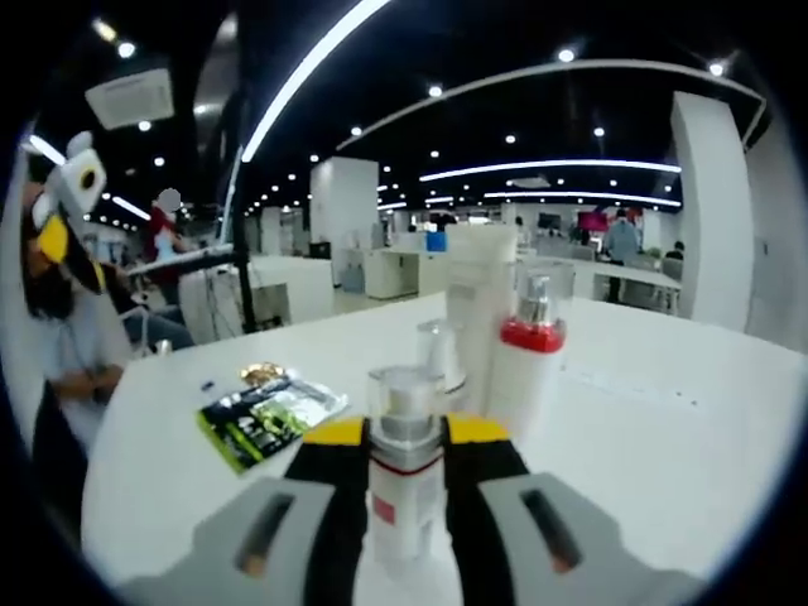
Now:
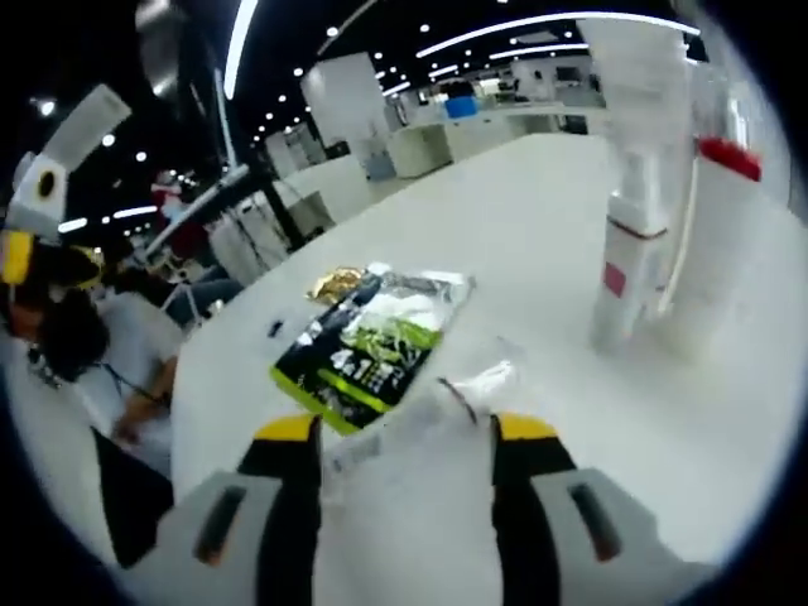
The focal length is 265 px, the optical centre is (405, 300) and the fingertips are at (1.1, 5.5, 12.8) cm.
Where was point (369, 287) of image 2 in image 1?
[280, 384]
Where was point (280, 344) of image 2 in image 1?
[208, 398]
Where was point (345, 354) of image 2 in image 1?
[248, 420]
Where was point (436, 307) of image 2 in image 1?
[317, 411]
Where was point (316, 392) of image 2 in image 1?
[222, 436]
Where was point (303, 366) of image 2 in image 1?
[218, 419]
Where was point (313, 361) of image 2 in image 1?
[226, 418]
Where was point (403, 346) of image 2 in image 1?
[287, 428]
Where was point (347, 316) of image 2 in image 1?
[259, 398]
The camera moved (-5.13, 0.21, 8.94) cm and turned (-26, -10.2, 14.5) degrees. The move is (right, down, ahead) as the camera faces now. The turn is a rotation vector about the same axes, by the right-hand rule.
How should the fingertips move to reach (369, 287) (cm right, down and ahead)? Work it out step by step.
In image 1: (280, 384)
Lens distortion: too large to triangulate
Depth by eye ≈ 25.5 cm
Right of the camera = (x − centre x) × depth / focal length = (369 − 405) × 25.5 / 265 = -3.5 cm
Down from the camera = (y − centre y) × depth / focal length = (287 − 300) × 25.5 / 265 = -1.3 cm
From the fingertips = (right, down, depth) − fingertips = (-3.5, -1.3, 25.5) − (1.1, 5.5, 12.8) = (-4.6, -6.8, 12.7) cm
Between the fingers? no
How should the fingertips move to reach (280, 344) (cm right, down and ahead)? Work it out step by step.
In image 1: (208, 398)
Lens distortion: too large to triangulate
Depth by eye ≈ 24.0 cm
Right of the camera ≈ -12.4 cm
Down from the camera ≈ 4.4 cm
From the fingertips = (right, down, depth) − fingertips = (-12.4, 4.4, 24.0) − (1.1, 5.5, 12.8) = (-13.5, -1.1, 11.2) cm
Between the fingers? no
